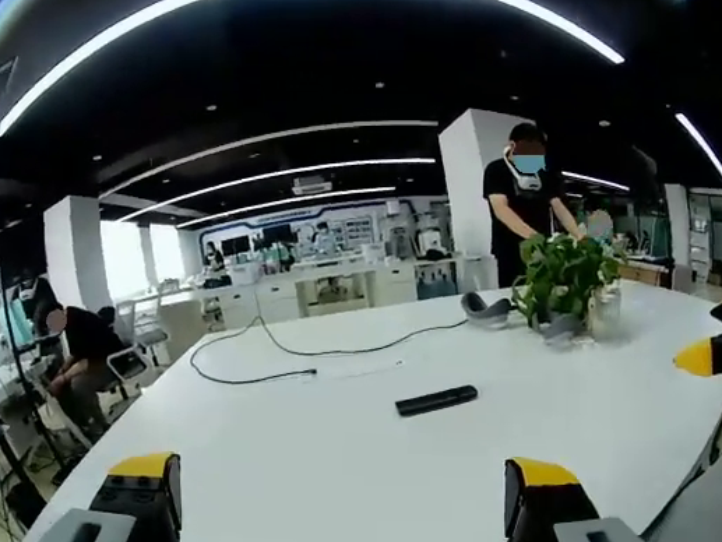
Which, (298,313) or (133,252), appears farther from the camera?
(133,252)

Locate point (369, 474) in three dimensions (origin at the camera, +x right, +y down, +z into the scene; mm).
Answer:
(14, 256, 311)

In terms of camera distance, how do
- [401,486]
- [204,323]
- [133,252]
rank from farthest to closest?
[133,252] → [204,323] → [401,486]

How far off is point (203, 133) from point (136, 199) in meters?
2.03

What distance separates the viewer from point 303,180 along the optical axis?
4.83 meters

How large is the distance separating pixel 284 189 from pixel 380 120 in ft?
7.84

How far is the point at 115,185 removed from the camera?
2.83 meters

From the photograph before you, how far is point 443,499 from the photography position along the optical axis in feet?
0.82

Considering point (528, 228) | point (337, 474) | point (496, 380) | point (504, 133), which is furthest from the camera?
point (504, 133)

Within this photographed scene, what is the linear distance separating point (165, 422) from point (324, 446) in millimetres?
352

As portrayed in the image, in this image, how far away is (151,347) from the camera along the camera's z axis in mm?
2097

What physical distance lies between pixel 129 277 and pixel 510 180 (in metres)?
4.91

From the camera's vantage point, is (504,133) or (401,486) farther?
(504,133)

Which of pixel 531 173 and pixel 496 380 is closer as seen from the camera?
pixel 496 380

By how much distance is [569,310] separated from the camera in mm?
625

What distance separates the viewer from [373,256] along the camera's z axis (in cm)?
339.2

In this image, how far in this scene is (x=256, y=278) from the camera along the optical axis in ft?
9.17

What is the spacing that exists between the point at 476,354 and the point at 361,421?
344 mm

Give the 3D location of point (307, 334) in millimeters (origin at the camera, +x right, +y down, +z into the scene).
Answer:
(-176, 210, 953)

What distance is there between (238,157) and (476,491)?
423.3 centimetres

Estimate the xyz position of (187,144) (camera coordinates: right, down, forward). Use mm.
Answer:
(-1926, -1526, 2738)

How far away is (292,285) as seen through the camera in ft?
8.55

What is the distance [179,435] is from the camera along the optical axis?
0.40 meters
